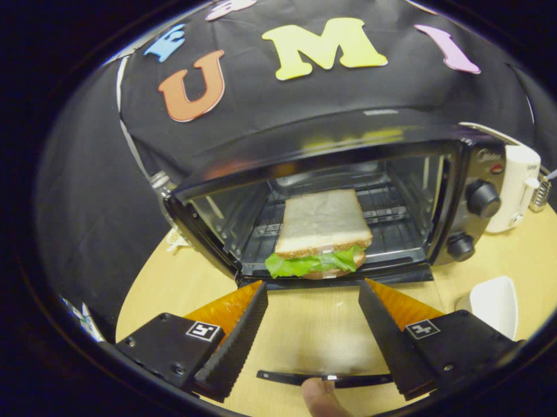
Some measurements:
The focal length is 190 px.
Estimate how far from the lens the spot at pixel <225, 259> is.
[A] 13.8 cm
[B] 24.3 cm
[B]
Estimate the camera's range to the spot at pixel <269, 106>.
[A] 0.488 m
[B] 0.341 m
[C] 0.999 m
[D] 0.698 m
[A]
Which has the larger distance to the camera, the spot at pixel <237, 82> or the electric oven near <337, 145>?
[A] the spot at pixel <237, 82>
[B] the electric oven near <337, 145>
[A]
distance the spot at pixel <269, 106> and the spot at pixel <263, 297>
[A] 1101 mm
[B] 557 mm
[B]
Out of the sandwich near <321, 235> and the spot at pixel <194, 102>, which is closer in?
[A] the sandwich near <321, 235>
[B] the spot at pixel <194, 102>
[A]
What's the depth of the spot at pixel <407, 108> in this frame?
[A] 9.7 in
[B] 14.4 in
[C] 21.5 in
[B]
